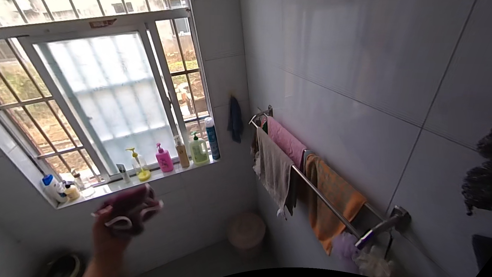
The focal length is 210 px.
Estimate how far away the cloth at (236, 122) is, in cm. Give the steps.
Endpoints: (236, 98), (233, 141)
True span ≈ 29.9 cm
Span in pixels = sqrt((236 - 233)^2 + (141 - 98)^2) = 43 px
Distance from the camera = focal length * true span / span in pixels = 210 * 29.9 / 43 = 146.0 cm
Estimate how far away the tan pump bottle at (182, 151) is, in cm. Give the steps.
Endpoints: (176, 135), (186, 167)
True span ≈ 25.7 cm
Span in pixels = sqrt((186 - 176)^2 + (167 - 135)^2) = 34 px
Distance from the camera = focal length * true span / span in pixels = 210 * 25.7 / 34 = 158.7 cm
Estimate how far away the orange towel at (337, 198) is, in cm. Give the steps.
Endpoints: (305, 157), (362, 207)
True span ≈ 28.1 cm
Span in pixels = sqrt((362 - 305)^2 + (207 - 157)^2) = 76 px
Distance from the camera = focal length * true span / span in pixels = 210 * 28.1 / 76 = 77.6 cm
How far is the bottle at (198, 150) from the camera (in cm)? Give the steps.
Endpoints: (194, 131), (202, 165)
True span ≈ 26.4 cm
Span in pixels = sqrt((202 - 194)^2 + (165 - 131)^2) = 35 px
Distance from the camera = focal length * true span / span in pixels = 210 * 26.4 / 35 = 158.4 cm
